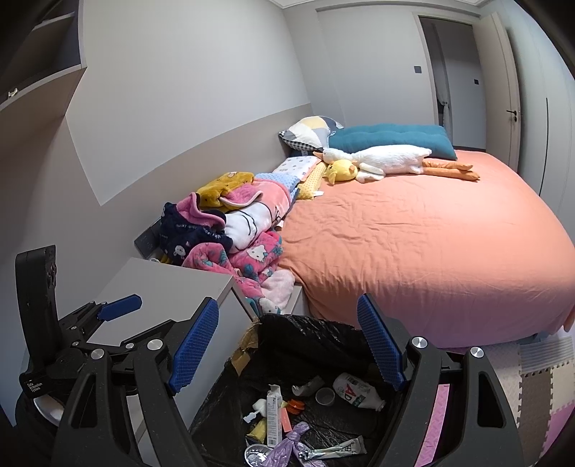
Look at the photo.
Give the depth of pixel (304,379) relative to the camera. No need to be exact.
Pixel (304,379) sits 18 inches from the camera.
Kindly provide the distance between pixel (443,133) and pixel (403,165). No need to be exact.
In the real scene, pixel (443,133) and pixel (403,165) are separated by 30 inches, point to point.
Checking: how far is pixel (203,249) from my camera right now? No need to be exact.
Relative to the camera, pixel (203,249) sits at a depth of 24 inches.
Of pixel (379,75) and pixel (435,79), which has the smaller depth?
Comparing how far pixel (379,75) and pixel (435,79) are from the camera, the nearer is pixel (379,75).
